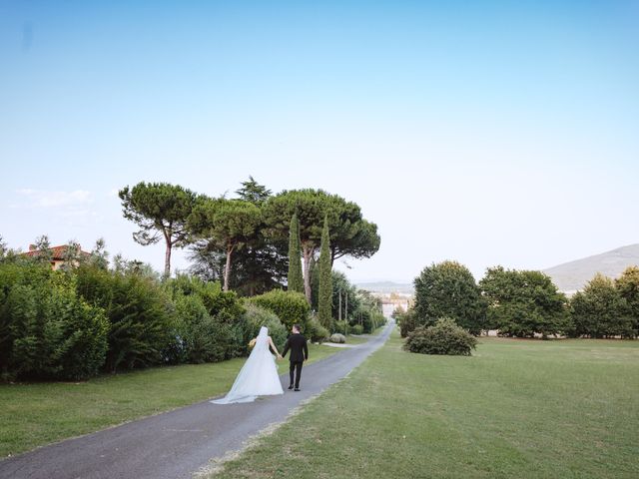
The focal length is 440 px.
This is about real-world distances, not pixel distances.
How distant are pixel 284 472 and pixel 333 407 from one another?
15.3 feet

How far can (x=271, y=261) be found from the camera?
54844 millimetres

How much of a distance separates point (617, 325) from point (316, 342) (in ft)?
143

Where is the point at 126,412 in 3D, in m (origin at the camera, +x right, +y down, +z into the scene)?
(-3.93, 3.52, 8.97)

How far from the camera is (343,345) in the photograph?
41094 mm

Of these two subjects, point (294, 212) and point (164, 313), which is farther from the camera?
point (294, 212)

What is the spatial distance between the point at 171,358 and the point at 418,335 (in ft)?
61.9

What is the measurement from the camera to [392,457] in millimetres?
6262

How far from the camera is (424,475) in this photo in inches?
220

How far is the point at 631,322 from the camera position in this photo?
191ft

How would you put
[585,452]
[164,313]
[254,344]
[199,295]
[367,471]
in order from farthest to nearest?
1. [199,295]
2. [164,313]
3. [254,344]
4. [585,452]
5. [367,471]

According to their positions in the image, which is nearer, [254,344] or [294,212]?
[254,344]

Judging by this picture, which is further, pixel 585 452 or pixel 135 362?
pixel 135 362

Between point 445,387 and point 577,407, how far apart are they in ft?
13.1

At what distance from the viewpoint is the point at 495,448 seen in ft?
23.2

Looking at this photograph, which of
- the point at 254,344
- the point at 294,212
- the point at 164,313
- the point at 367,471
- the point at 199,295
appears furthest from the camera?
the point at 294,212

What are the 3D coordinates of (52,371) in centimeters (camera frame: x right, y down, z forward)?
(-725, 359, 1198)

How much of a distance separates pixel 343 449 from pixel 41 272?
1103 centimetres

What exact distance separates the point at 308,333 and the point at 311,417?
1100 inches

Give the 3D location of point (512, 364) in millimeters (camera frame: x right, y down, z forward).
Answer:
(10031, 6506, 22906)

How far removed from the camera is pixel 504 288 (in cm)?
6019

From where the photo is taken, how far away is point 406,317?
57781mm

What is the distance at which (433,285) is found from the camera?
55.1 metres
